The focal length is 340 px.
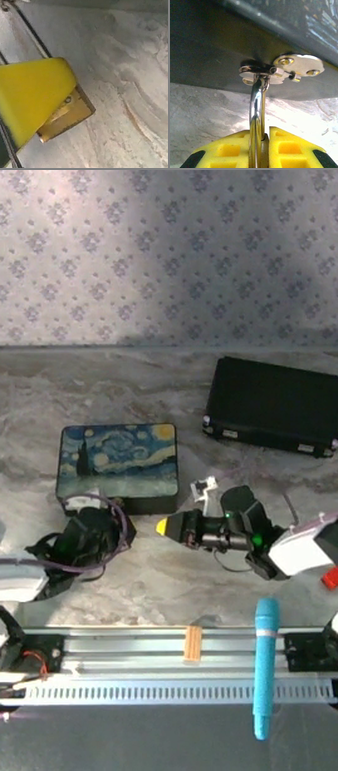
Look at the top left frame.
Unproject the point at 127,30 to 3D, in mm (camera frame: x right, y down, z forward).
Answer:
(21, -27, 172)

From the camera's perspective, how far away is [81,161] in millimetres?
198

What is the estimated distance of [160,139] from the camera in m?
0.15

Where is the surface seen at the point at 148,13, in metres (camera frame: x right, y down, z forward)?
(0.029, -0.033, 0.160)

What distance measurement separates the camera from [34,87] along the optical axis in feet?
0.46

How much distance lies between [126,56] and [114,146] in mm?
46

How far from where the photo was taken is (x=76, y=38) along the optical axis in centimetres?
21.0

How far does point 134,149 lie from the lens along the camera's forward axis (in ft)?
0.54

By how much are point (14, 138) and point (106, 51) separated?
0.250ft

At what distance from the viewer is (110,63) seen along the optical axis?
0.18 metres

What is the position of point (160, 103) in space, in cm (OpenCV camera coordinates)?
(3.2, 0.8, 15.1)

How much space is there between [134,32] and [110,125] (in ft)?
0.16

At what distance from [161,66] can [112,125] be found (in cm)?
4.3

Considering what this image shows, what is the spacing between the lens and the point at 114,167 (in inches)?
6.85

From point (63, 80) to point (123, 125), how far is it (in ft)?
0.14

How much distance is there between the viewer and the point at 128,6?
0.514 ft

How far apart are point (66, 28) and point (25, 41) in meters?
0.07

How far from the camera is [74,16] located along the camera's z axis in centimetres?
21.3
